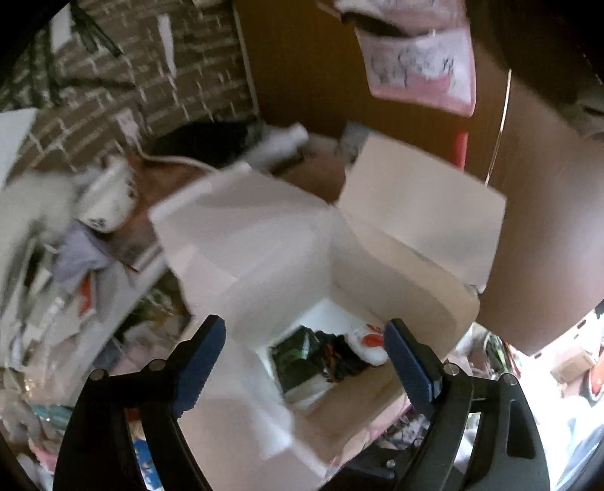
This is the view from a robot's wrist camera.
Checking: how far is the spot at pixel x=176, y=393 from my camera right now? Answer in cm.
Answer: 5.7 cm
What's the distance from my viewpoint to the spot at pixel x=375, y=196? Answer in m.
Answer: 0.175 m
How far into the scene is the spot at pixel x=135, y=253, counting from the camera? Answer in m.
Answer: 0.245 m
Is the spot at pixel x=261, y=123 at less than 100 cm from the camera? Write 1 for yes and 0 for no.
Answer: 1
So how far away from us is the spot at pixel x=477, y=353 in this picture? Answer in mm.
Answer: 626 mm
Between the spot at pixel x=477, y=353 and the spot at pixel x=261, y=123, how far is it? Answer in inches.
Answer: 42.2 in
